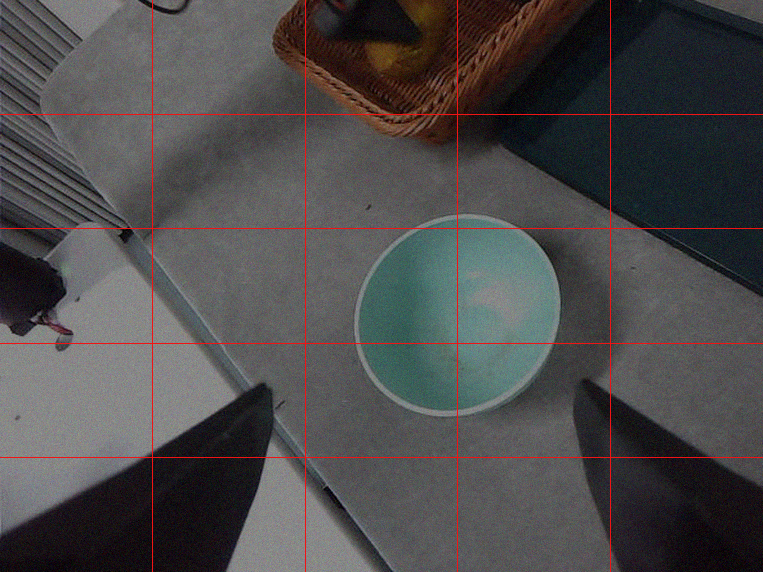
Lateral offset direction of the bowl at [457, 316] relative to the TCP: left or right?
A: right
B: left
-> A: right
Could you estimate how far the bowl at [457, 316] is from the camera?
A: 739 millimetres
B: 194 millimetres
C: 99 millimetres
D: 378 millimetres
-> D: 378 millimetres
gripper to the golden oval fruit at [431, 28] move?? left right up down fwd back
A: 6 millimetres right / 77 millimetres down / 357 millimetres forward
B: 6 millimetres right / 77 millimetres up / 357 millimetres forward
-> B: 6 millimetres right / 77 millimetres up / 357 millimetres forward
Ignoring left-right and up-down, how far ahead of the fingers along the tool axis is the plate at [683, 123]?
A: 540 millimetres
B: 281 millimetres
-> B: 281 millimetres
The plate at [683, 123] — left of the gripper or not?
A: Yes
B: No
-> B: No
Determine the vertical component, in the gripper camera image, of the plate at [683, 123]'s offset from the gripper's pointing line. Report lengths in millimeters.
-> 19 millimetres up.
